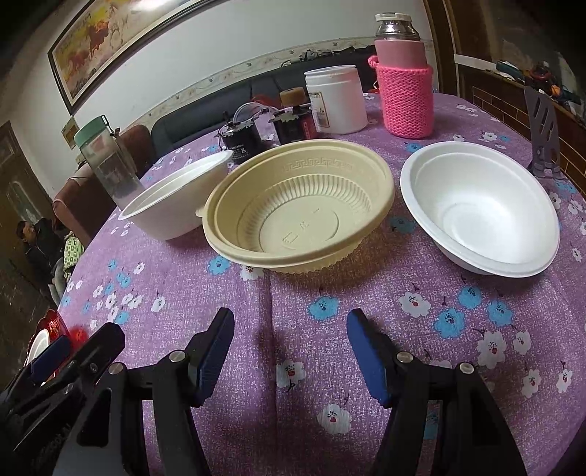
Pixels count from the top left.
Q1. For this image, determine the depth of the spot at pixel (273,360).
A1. around 0.127 meters

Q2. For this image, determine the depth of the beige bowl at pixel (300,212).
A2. around 0.207 meters

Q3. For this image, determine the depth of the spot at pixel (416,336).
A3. around 0.110 meters

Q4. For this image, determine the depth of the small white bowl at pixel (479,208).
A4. around 0.143 meters

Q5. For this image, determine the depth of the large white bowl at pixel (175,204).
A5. around 0.179 meters

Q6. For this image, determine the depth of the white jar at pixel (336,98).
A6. around 0.261 meters

